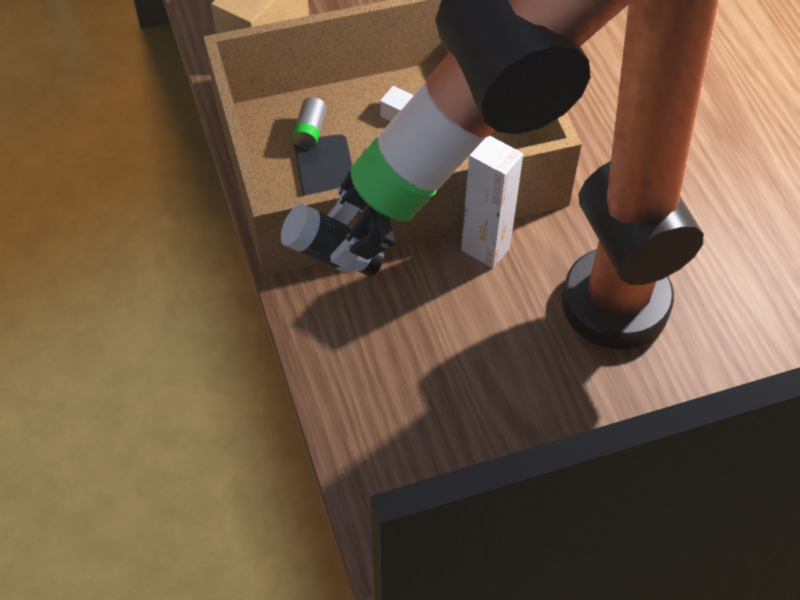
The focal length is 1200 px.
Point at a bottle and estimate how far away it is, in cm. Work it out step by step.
Pixel: (322, 239)
Endpoints: (324, 262), (342, 223)
Size in pixels = sqrt((342 - 324)**2 + (262 - 223)**2) = 43 px
Real size ~ 4.0 cm
Depth = focal length * real size / size in pixels = 1200 * 4.0 / 43 = 111.6 cm
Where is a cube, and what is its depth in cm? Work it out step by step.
Pixel: (394, 102)
Endpoints: (381, 116), (402, 91)
Size in pixels = sqrt((402 - 381)**2 + (116 - 91)**2) = 33 px
Real size ~ 4.4 cm
Depth = focal length * real size / size in pixels = 1200 * 4.4 / 33 = 160.0 cm
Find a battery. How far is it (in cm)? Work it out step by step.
Pixel: (309, 123)
Endpoints: (302, 147), (316, 98)
Size in pixels = sqrt((316 - 302)**2 + (147 - 98)**2) = 51 px
Real size ~ 6.8 cm
Depth = focal length * real size / size in pixels = 1200 * 6.8 / 51 = 160.0 cm
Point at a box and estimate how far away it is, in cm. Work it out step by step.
Pixel: (490, 200)
Endpoints: (466, 198), (515, 205)
Size in pixels = sqrt((515 - 466)**2 + (205 - 198)**2) = 49 px
Real size ~ 5.7 cm
Depth = focal length * real size / size in pixels = 1200 * 5.7 / 49 = 139.6 cm
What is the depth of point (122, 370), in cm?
235.3
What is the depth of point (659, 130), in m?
1.12
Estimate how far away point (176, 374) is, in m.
2.35
